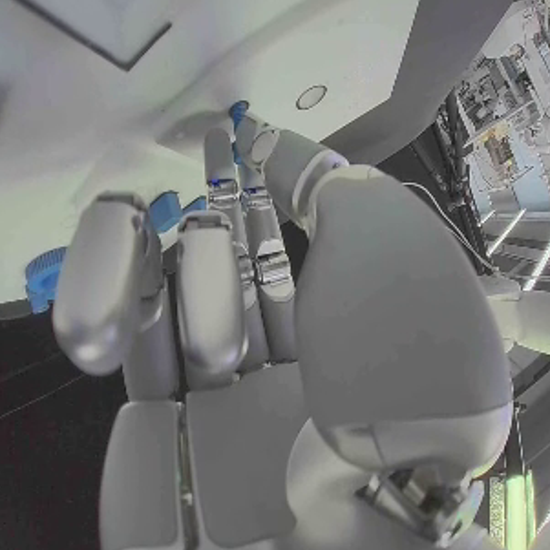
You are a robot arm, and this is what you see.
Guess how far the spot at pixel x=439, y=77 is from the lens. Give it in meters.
Roughly 0.225 meters.

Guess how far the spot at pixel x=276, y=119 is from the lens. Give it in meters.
Roughly 0.154 meters.

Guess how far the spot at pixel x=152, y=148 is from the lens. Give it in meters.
Roughly 0.120 meters.

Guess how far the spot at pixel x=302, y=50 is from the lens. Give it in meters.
Roughly 0.102 meters.

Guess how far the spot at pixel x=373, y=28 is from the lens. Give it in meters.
Roughly 0.106 meters.

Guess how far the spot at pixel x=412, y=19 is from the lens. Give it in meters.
Roughly 0.108 meters.

